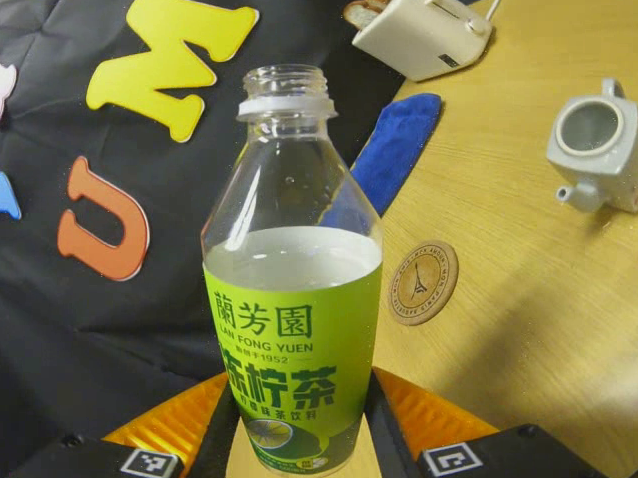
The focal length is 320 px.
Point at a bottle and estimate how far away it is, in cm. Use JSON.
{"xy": [290, 240], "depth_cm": 8.6}
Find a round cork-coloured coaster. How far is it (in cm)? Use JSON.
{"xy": [423, 283], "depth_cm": 28.1}
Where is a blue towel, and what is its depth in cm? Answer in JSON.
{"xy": [410, 115], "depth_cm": 43.0}
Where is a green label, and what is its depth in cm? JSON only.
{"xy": [294, 335], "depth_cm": 8.7}
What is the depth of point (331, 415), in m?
0.10
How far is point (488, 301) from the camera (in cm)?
20.6
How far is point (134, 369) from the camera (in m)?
0.74
